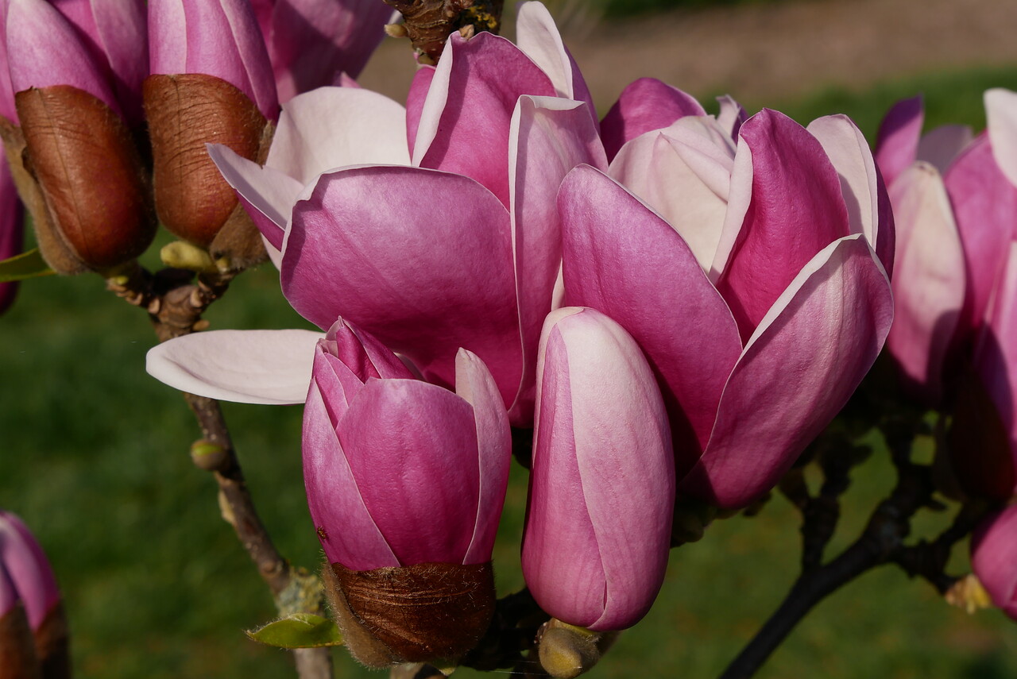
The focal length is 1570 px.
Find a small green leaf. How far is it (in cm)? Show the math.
Pixel: (298, 632)
Edge pixels: (246, 634), (338, 631)
Size in pixels = √((338 - 246)² + (634 - 631)²) = 92 px
Actual size ≈ 1.9 cm
Distance from the camera = focal length × actual size / size in pixels = 1570 × 1.9 / 92 = 32.4 cm
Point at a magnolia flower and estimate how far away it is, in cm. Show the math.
Pixel: (738, 282)
Edge pixels: (711, 120), (772, 483)
Size in pixels = √((772 - 711)² + (483 - 120)²) = 368 px
Actual size ≈ 6.8 cm
Distance from the camera = focal length × actual size / size in pixels = 1570 × 6.8 / 368 = 29.0 cm
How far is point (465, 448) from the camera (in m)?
0.29
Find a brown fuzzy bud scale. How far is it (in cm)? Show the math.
Pixel: (82, 179)
Edge pixels: (49, 87), (112, 264)
Size in pixels = √((112 - 49)² + (264 - 87)²) = 188 px
Actual size ≈ 4.2 cm
Distance from the camera = focal length × actual size / size in pixels = 1570 × 4.2 / 188 = 35.1 cm
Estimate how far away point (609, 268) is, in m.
0.28
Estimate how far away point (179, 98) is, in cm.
34.5
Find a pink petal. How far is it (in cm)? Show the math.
Pixel: (536, 213)
Edge pixels: (518, 423), (554, 100)
Size in pixels = √((554 - 518)² + (423 - 100)²) = 325 px
Actual size ≈ 6.1 cm
Distance from the camera = focal length × actual size / size in pixels = 1570 × 6.1 / 325 = 29.5 cm
